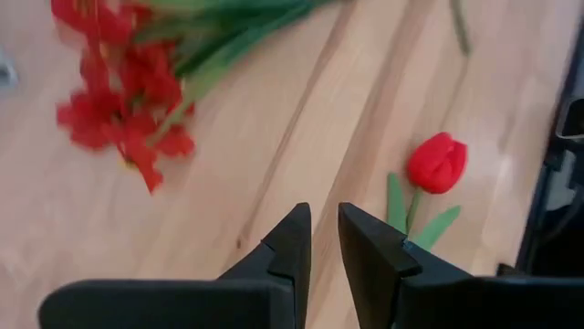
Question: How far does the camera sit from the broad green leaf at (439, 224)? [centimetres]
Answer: 23.6 centimetres

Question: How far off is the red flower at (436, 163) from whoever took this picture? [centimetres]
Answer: 21.0 centimetres

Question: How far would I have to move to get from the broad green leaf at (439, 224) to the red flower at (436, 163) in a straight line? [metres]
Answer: 0.057 metres

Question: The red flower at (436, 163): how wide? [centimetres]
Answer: 3.6 centimetres

